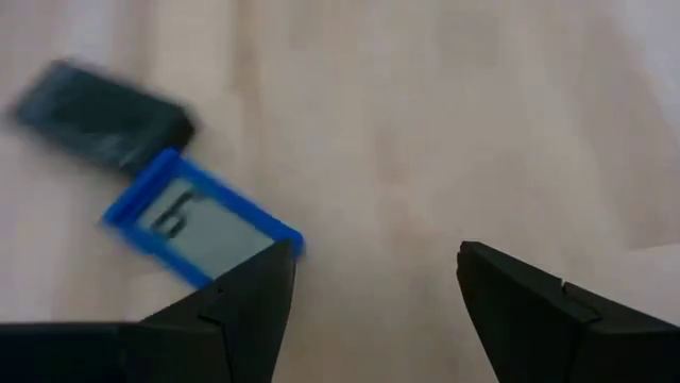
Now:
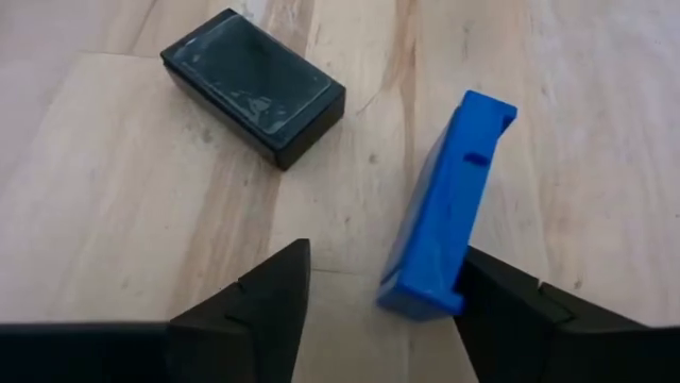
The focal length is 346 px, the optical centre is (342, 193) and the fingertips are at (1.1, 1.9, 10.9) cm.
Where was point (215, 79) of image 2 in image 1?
[65, 126]
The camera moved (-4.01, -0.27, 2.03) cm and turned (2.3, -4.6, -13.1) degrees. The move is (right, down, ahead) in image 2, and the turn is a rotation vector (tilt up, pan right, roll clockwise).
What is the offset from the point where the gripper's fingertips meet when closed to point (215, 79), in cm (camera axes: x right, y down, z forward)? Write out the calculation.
In image 1: (65, 126)
Lens distortion: small
Corrected for the turn = (65, 126) rotated by (-2.3, 4.6, 13.1) degrees = (129, 90)
Shift in x = 129 − 215 = -86 px
Pixels from centre = 129 − 342 = -213 px
Depth = (focal length × move right − pixels from centre × move ahead) ÷ shift = (346 × (-4.01) − (-213) × 2.03) ÷ (-86) = (-1387.46 − (-432.39)) ÷ (-86) = -955.07 ÷ (-86) = 11.1 cm
Right of the camera = (x − centre x) × depth ÷ focal length = (215 − 342) × 11.1 ÷ 346 = -4.1 cm
Down from the camera = (y − centre y) × depth ÷ focal length = (79 − 193) × 11.1 ÷ 346 = -3.7 cm
Offset = (right, down, depth) − fingertips = (-4.1, -3.7, 11.1) − (1.1, 1.9, 10.9) = (-5.2, -5.6, 0.2) cm
Between the fingers? no
